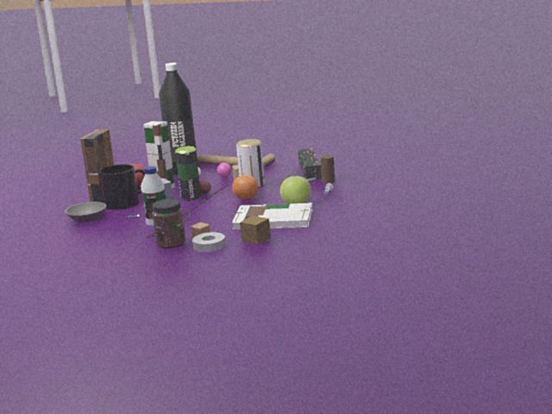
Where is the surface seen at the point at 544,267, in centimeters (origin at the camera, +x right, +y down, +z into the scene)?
(52.3, 11.8, 177.6)

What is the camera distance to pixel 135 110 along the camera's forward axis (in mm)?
3499

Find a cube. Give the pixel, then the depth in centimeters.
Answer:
(255, 229), 201.3 centimeters

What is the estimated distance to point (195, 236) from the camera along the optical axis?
6.724 ft

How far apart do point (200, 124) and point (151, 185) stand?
1039 mm

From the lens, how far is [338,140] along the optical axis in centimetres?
283.1

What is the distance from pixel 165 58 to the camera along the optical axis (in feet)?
15.371

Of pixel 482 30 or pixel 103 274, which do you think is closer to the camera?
pixel 103 274

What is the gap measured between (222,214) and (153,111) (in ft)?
4.316

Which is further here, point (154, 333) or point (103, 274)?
point (103, 274)

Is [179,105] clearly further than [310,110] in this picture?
No

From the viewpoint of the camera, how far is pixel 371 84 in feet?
11.817

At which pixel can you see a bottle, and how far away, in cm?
(177, 112), 254.4 cm

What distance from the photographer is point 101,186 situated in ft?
7.868

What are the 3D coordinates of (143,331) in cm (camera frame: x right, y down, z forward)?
(-24.0, 22.6, 165.1)

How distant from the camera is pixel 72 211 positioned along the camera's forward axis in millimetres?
2308

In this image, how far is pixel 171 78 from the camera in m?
2.535

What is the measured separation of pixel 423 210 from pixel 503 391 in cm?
83.7

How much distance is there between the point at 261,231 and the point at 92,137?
0.599m
